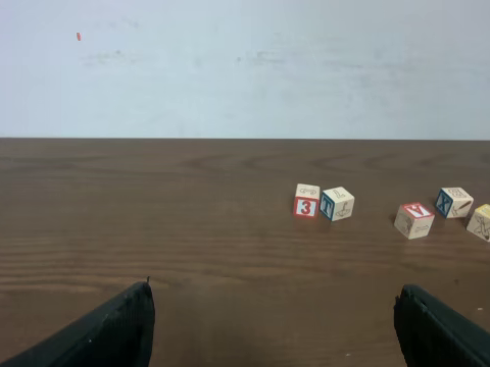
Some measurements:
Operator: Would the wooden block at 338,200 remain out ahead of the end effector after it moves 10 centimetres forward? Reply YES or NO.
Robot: YES.
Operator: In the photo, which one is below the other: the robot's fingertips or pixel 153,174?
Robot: The robot's fingertips.
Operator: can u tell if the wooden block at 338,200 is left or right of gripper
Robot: Right.
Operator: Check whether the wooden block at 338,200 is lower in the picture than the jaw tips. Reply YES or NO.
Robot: NO.
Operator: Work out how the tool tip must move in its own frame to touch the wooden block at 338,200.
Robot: 7.5 centimetres to the right / 12.2 centimetres down / 28.1 centimetres forward.
